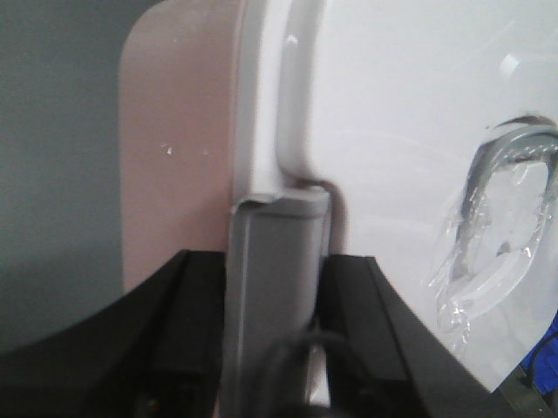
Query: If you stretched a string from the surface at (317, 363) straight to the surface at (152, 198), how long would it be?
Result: It comes to 6.8 centimetres.
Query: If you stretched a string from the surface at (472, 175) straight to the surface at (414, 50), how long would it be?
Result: It comes to 6.2 centimetres.
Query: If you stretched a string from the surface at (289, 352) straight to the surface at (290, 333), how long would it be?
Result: It comes to 0.6 centimetres.
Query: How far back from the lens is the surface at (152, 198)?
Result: Maybe 13.3 centimetres.
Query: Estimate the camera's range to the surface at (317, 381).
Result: It's roughly 11.9 centimetres from the lens.
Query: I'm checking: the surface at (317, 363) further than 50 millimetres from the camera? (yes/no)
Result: yes
